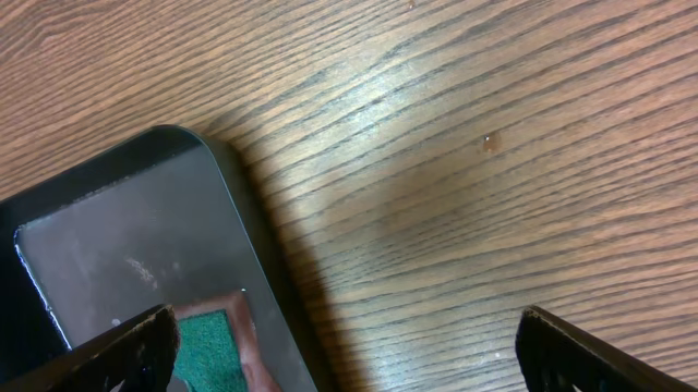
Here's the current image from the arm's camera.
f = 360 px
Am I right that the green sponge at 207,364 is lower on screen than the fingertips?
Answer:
Yes.
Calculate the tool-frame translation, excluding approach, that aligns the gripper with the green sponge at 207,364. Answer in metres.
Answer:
The in-plane displacement from the gripper axis to the green sponge at 207,364 amounts to 0.08m left and 0.11m down.
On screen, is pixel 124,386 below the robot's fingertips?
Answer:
Yes.
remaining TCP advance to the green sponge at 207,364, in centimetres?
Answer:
The approach-axis offset between the TCP and the green sponge at 207,364 is 8cm.
